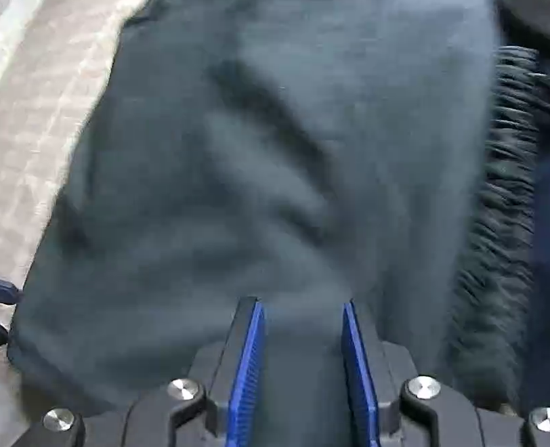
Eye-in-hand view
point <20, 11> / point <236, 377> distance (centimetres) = 73.0
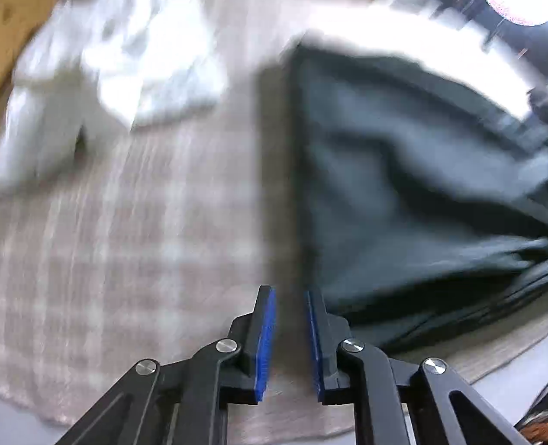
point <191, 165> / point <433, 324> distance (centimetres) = 17.8
